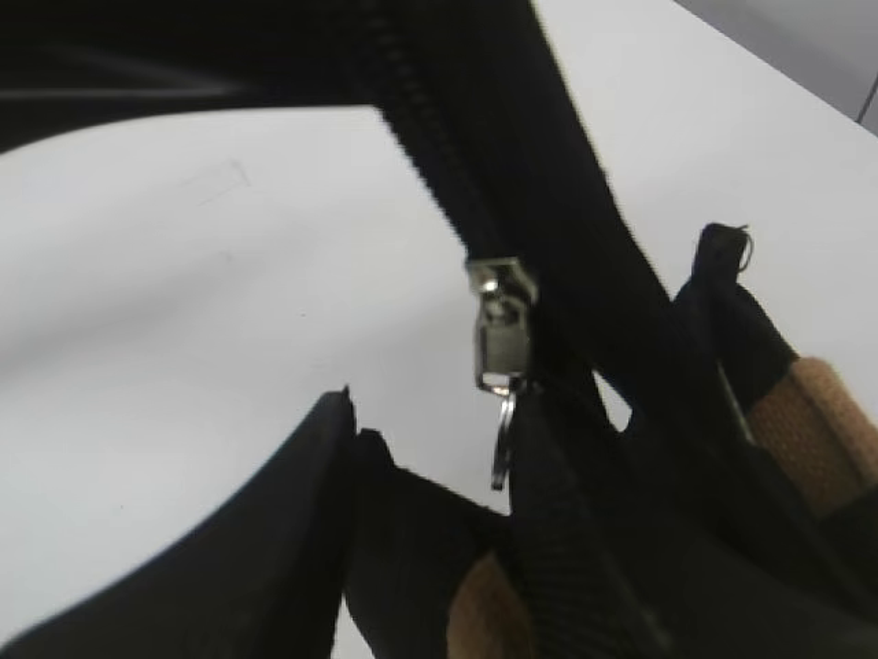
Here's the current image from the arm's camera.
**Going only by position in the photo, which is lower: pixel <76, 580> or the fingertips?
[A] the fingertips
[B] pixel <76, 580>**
[B] pixel <76, 580>

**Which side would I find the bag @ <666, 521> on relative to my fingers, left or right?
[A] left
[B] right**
[B] right

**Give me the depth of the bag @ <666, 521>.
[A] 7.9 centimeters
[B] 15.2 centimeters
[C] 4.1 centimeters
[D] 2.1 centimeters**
[A] 7.9 centimeters

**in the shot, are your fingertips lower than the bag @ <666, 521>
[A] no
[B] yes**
[A] no

